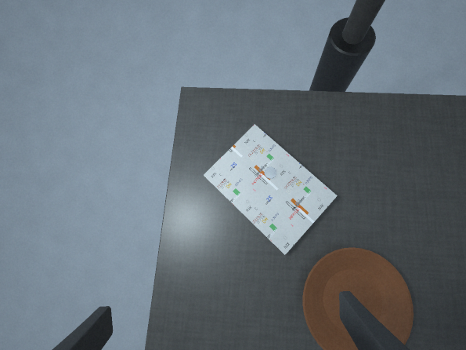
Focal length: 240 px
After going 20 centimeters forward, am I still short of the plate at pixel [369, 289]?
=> yes
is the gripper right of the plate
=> no
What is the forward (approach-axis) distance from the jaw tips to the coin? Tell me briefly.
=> 30 centimeters ahead.
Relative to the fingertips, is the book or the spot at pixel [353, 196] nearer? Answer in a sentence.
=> The answer is the book.
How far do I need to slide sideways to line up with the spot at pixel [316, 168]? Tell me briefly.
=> About 14 centimeters right, I think.
